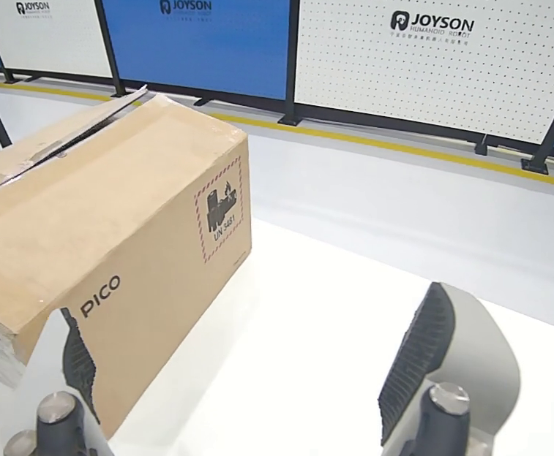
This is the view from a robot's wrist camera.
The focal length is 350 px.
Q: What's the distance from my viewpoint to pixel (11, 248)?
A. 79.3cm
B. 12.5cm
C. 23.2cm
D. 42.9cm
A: C
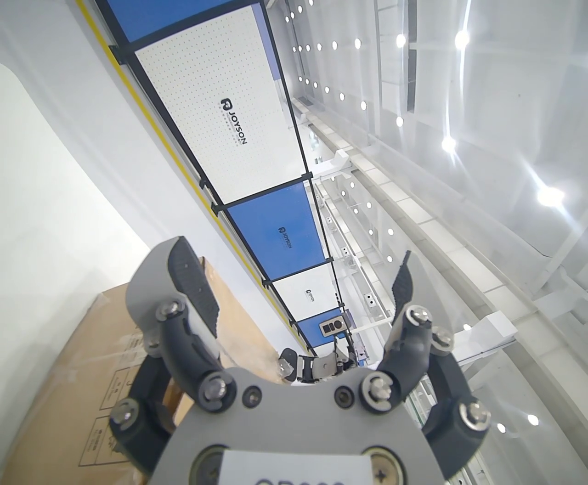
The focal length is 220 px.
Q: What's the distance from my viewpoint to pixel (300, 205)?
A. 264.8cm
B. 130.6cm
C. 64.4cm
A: A
